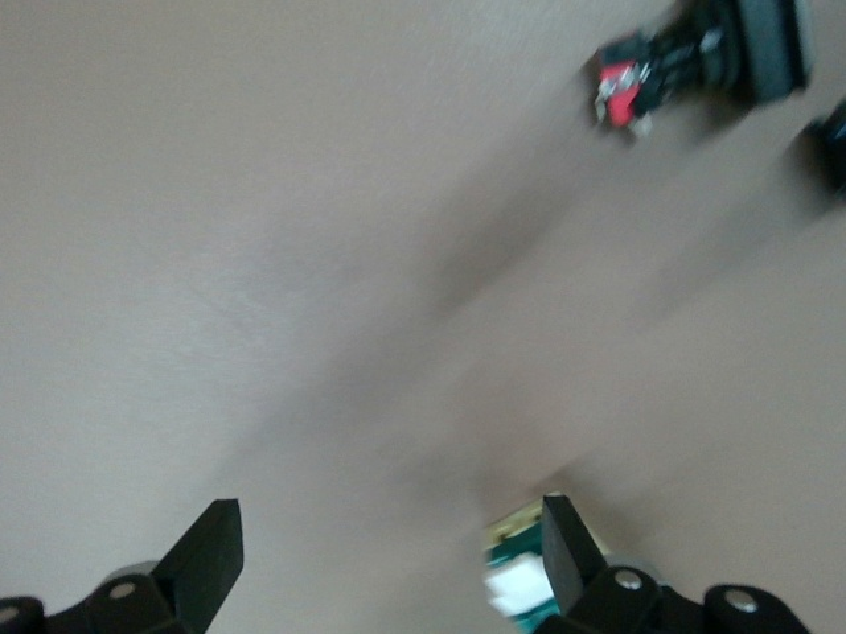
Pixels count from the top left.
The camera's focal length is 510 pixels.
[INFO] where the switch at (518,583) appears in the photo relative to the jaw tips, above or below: below
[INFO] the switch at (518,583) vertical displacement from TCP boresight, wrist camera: down: 7.4 centimeters
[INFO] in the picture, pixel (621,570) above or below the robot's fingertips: below
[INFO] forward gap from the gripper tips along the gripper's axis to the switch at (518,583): 6.9 centimeters
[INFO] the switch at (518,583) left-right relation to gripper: right
